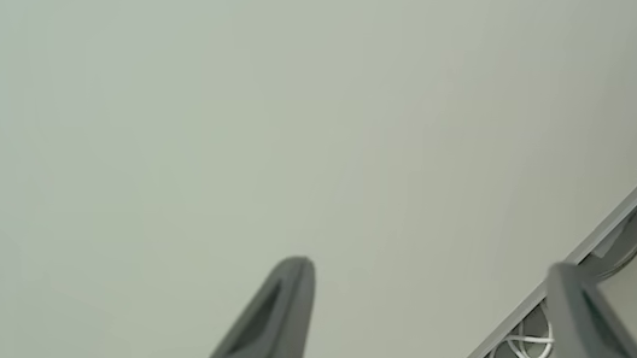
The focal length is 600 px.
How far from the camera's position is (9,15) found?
0.657 metres

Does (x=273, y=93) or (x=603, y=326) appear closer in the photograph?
(x=603, y=326)

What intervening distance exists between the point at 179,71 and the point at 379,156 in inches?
9.01

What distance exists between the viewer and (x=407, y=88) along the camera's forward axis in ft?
2.177

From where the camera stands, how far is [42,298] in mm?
783

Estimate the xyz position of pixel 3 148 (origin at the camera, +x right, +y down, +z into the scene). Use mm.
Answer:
(-334, -29, 711)

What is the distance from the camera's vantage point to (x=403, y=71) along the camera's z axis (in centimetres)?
65.8

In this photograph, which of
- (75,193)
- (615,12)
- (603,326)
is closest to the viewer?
(603,326)

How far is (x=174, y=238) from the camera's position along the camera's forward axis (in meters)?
0.745

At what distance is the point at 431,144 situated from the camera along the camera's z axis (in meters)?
0.686

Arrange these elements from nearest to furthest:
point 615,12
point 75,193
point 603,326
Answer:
1. point 603,326
2. point 615,12
3. point 75,193

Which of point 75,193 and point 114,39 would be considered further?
point 75,193

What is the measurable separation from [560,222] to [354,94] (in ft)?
1.015

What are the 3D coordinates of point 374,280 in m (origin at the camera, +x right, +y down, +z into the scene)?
(0.071, 0.131, 0.760)

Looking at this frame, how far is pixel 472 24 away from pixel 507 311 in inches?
15.18

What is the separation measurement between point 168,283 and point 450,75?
1.402ft

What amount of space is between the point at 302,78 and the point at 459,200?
0.765 ft

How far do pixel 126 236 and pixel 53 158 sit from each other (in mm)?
114

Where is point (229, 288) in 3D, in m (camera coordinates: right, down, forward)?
(-0.111, 0.139, 0.770)

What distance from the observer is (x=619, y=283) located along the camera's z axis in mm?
732

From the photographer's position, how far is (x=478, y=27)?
2.087 ft

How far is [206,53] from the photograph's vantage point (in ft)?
2.169
